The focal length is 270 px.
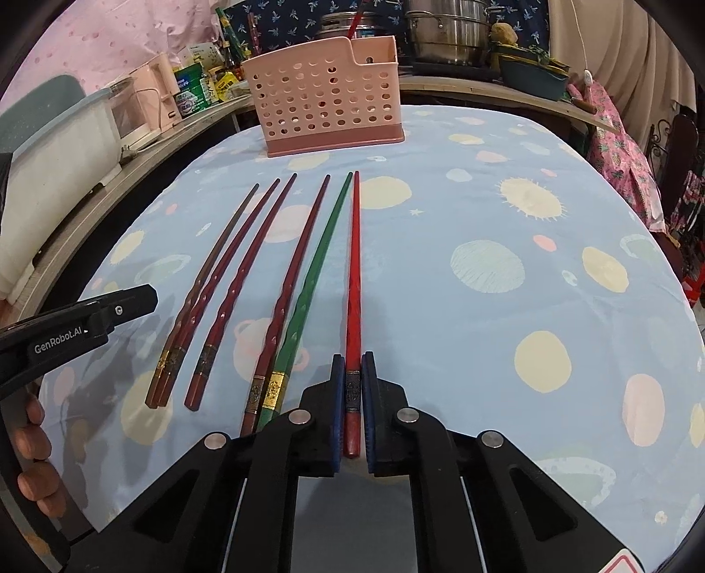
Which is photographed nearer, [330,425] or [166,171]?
[330,425]

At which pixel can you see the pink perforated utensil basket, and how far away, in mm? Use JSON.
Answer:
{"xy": [326, 102], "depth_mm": 259}

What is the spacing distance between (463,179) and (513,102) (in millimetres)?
574

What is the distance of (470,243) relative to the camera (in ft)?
0.553

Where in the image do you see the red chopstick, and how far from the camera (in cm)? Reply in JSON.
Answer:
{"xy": [352, 264], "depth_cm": 16.8}

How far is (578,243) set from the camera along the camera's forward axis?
0.155 metres

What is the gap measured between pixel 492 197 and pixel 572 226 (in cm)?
7.5

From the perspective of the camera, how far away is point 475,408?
10.6 cm

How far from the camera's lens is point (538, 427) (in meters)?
0.093

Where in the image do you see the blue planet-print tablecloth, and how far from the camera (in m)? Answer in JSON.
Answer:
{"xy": [484, 308], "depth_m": 0.137}

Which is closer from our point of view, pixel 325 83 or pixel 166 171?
pixel 325 83

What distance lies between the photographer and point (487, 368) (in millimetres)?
117

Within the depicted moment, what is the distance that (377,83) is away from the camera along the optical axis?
0.240m

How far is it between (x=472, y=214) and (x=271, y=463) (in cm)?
20.0

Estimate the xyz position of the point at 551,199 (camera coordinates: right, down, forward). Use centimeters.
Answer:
(18.2, -9.0, 19.2)

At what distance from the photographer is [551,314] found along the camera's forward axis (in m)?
0.126

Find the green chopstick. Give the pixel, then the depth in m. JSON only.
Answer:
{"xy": [317, 264], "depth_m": 0.173}

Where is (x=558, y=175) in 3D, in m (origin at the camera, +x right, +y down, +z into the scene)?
(0.227, -0.135, 0.219)

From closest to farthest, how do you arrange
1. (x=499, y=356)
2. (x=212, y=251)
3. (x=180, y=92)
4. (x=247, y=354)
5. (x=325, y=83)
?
(x=499, y=356) < (x=247, y=354) < (x=212, y=251) < (x=325, y=83) < (x=180, y=92)

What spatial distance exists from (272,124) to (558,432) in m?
0.400

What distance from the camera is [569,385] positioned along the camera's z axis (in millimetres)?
100
